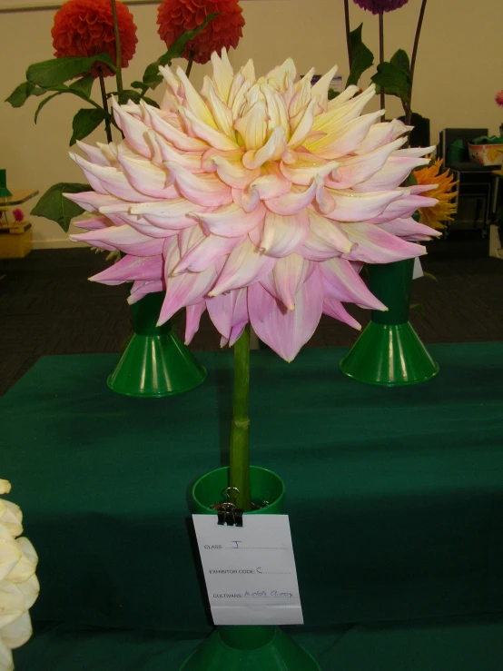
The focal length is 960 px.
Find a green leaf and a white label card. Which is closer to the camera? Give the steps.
Green leaf: pixel (64, 69), depth ≈ 117.8 cm
White label card: pixel (250, 570), depth ≈ 87.6 cm
Compare the depths: 87.6 < 117.8
Closer: white label card
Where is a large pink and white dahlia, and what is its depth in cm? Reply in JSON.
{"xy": [253, 200], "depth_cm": 72.3}
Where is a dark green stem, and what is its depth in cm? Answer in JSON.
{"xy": [241, 422], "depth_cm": 86.0}
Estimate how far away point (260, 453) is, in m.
1.157
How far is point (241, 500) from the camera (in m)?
0.875
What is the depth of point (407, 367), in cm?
134.9
